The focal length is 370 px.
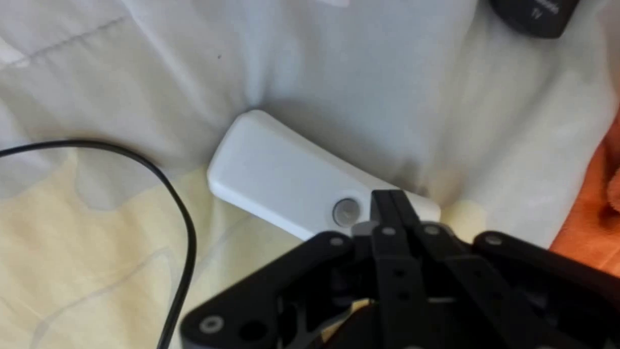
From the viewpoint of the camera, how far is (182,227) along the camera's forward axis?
194 millimetres

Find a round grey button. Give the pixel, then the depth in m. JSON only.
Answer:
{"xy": [347, 212], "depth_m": 0.185}

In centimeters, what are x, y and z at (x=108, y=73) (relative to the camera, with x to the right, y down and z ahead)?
(-8.8, -4.4, 16.4)

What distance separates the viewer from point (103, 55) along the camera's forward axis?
0.16m

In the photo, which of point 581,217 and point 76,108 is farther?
point 581,217

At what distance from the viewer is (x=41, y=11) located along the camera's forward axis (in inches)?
5.86

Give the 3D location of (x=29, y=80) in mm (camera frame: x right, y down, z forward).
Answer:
(-116, -39, 156)

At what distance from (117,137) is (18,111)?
0.123 ft

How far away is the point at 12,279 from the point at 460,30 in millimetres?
252

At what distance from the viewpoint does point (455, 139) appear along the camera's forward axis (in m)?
0.22

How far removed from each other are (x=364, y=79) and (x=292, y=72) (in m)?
0.04

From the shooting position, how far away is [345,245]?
0.12 metres

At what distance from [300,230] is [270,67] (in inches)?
3.17

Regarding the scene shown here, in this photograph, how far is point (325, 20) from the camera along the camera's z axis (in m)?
0.18

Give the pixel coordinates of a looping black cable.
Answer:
(189, 235)

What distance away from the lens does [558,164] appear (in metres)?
0.23

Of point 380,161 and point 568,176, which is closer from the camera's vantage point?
point 380,161

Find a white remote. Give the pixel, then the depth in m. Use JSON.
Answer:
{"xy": [285, 169], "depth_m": 0.178}

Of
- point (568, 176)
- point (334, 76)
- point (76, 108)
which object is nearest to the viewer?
point (76, 108)

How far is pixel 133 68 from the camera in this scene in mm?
166
